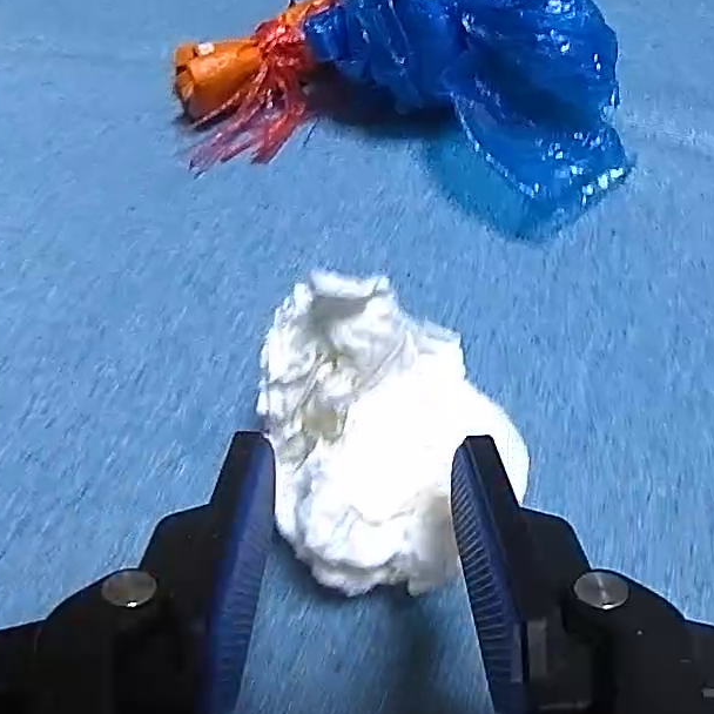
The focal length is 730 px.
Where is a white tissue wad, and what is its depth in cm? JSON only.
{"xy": [366, 395], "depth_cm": 13.4}
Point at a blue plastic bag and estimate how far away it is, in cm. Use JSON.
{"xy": [491, 34], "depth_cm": 20.5}
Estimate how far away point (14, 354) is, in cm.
20.2
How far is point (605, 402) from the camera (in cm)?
16.9
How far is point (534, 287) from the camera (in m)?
0.195
